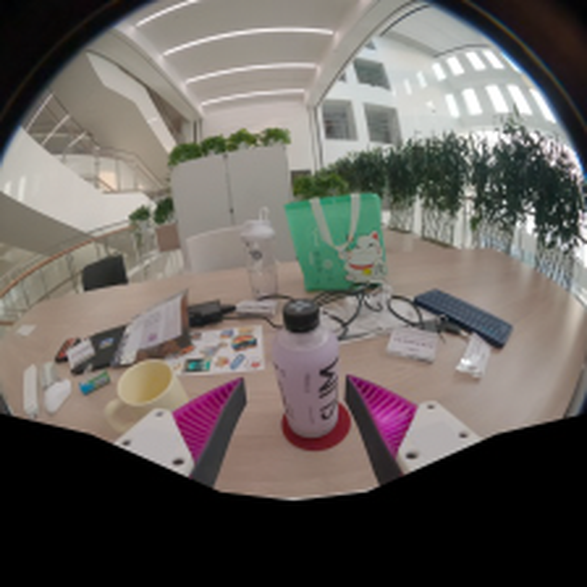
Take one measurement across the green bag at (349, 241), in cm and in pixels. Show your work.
Actual size: about 23.3 cm
Opposite edges: (296, 248), (382, 238)
Size in pixels = sqrt((382 - 296)^2 + (248 - 238)^2) = 87 px
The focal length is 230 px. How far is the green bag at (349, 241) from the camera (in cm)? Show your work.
Depth = focal length * actual size / size in pixels = 230 * 23.3 / 87 = 61.6 cm
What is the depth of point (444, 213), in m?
2.38
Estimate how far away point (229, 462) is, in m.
0.21
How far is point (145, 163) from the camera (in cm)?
440.3
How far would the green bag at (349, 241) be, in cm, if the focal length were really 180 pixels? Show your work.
Depth = focal length * actual size / size in pixels = 180 * 23.3 / 87 = 48.2 cm
